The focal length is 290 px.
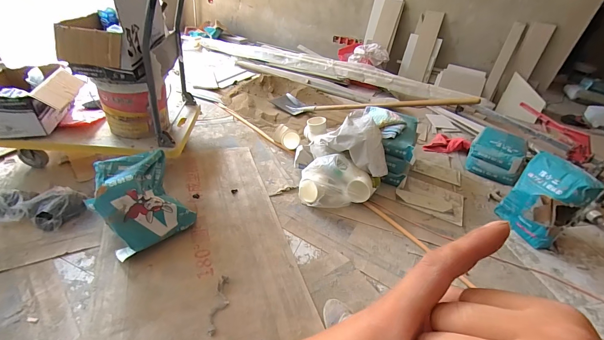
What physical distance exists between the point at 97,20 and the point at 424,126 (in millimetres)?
2149

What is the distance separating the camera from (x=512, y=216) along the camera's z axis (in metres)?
1.42

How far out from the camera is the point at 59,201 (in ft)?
3.88

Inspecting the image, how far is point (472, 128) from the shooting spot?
7.519ft

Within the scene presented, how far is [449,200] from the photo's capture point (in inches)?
61.90

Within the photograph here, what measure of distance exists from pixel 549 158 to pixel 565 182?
0.462 feet

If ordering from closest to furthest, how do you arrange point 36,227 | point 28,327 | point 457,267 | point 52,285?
1. point 457,267
2. point 28,327
3. point 52,285
4. point 36,227

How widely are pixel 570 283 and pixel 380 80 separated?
1.95 meters

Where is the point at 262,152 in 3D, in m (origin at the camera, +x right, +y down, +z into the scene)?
(-0.237, -0.106, 1.757)

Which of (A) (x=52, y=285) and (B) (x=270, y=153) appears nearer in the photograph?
(A) (x=52, y=285)

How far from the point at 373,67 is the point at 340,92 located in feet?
1.38

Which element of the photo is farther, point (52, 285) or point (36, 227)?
point (36, 227)

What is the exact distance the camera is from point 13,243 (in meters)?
1.10

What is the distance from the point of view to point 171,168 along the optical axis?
1518mm

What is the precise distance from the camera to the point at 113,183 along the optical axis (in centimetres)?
100.9

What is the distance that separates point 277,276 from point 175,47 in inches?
48.44

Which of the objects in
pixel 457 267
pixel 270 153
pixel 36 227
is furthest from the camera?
pixel 270 153

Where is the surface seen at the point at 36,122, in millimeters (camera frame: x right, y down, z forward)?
(-1162, -209, 1277)

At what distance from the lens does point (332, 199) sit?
143.5 centimetres

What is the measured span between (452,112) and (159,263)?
2.38m

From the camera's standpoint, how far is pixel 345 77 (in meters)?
2.76

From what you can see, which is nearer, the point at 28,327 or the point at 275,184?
the point at 28,327

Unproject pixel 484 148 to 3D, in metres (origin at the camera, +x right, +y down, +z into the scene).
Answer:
(1.111, -0.132, 1.779)
